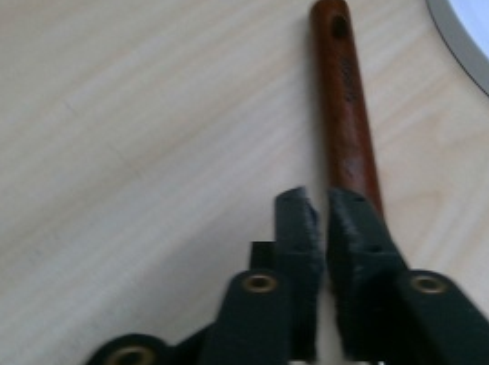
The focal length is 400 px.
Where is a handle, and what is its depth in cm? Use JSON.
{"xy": [348, 115], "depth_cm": 14.1}
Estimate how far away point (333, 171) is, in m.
0.132
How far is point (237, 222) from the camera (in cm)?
14.0
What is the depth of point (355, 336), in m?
0.079
